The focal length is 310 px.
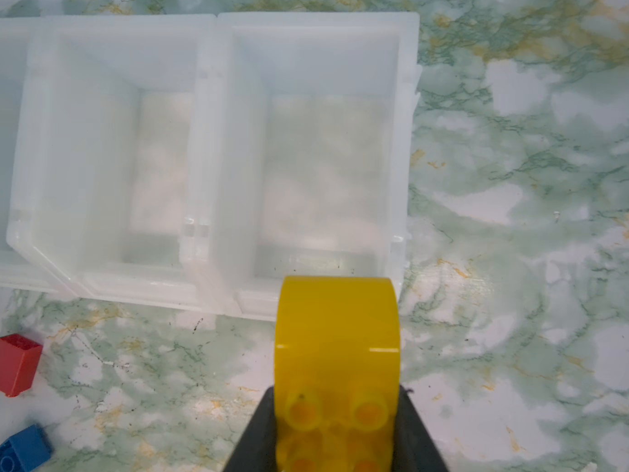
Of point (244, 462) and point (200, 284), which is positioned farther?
point (200, 284)

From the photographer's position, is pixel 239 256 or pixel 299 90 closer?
pixel 239 256

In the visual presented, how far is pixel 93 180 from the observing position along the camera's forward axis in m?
0.24

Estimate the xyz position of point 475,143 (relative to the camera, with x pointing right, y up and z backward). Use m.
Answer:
(0.125, 0.067, -0.231)

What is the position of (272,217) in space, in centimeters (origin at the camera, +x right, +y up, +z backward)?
(-3.3, 1.4, -25.4)

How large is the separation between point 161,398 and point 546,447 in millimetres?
302

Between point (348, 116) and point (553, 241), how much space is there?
179 mm

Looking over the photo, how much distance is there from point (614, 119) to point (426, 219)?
15.2 centimetres

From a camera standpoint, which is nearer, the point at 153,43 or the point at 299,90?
the point at 153,43

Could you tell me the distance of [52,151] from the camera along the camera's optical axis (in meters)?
0.21

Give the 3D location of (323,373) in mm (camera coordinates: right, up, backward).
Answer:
(3, -32, -77)

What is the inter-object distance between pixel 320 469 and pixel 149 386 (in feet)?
0.82

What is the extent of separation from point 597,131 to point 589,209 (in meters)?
0.06

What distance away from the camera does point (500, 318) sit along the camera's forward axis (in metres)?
0.23

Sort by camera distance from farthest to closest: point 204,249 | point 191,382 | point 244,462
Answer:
point 191,382, point 204,249, point 244,462

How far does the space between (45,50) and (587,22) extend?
0.38 metres

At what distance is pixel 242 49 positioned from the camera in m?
0.19

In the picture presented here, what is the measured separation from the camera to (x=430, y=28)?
0.785ft

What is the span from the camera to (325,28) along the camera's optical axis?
0.17 metres

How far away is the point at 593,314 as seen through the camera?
214mm

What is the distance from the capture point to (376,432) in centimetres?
7.7

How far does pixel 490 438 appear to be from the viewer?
0.735 feet

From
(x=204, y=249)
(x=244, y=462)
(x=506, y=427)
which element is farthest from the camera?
(x=506, y=427)
